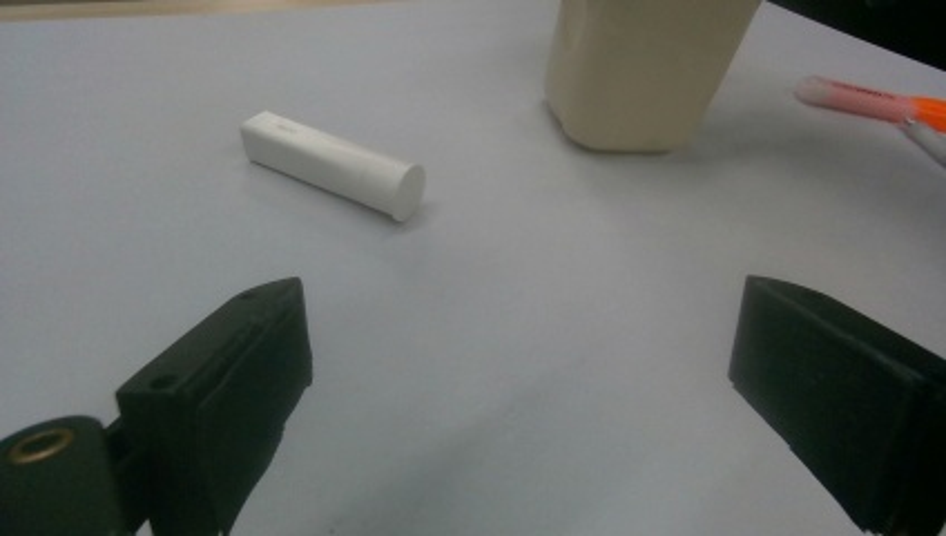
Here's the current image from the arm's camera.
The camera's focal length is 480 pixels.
the orange pen compared to the white cylinder @ <380, 182>, nearer:
white cylinder
the white cylinder @ <380, 182> span across (cm):
2.4
Distance (the white cylinder @ <380, 182>, the orange pen @ <819, 92>) (cm):
35.8
true length of the white cylinder @ <380, 182> (cm):
9.0
